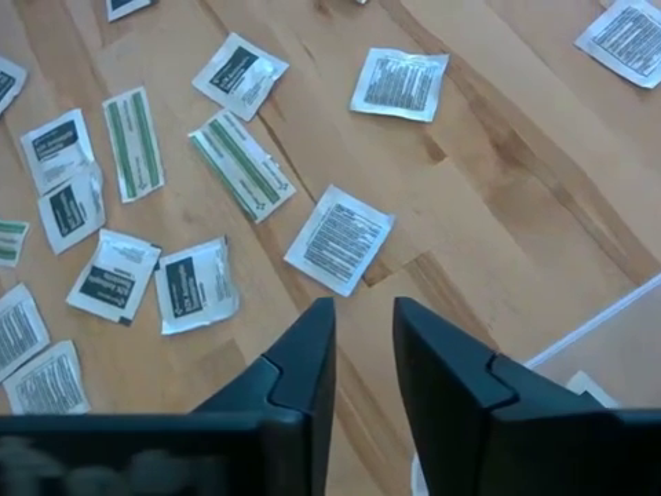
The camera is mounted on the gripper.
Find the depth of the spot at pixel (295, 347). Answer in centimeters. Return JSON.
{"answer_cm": 7.8}
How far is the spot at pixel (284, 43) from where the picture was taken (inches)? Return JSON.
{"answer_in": 12.9}
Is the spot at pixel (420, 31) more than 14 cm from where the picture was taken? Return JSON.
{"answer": true}
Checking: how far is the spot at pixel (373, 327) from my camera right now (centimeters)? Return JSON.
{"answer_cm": 26.6}
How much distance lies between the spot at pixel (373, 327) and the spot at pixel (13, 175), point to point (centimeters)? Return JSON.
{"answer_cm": 30.1}
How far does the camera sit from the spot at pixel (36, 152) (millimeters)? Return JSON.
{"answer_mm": 345}
